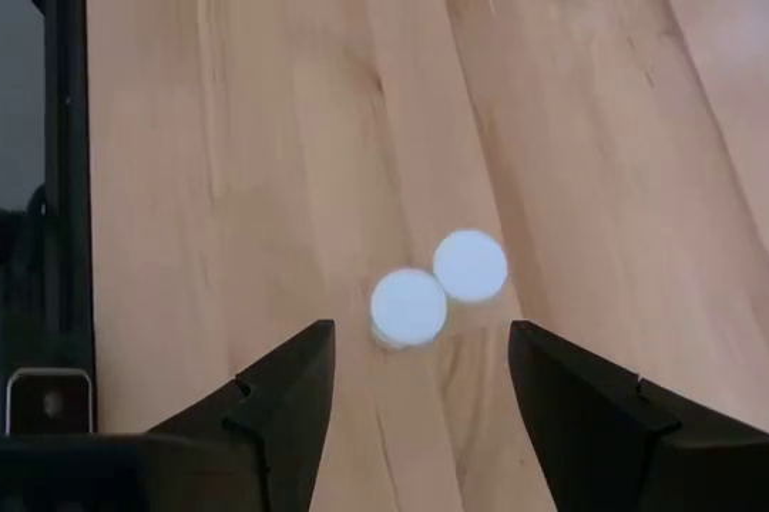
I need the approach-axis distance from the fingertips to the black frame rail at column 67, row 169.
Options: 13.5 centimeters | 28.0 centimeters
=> 13.5 centimeters
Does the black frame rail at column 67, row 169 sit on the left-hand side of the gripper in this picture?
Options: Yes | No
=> Yes
